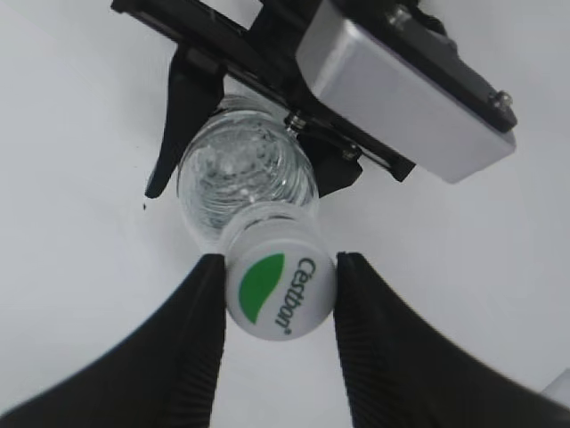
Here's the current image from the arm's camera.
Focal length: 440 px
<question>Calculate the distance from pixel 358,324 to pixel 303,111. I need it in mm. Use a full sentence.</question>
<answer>The estimated distance from pixel 303,111 to pixel 358,324 is 107 mm.</answer>
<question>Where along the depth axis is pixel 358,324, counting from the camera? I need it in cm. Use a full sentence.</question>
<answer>Measured from the camera, pixel 358,324 is 9.4 cm away.</answer>
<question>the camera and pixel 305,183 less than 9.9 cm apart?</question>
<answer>No.</answer>
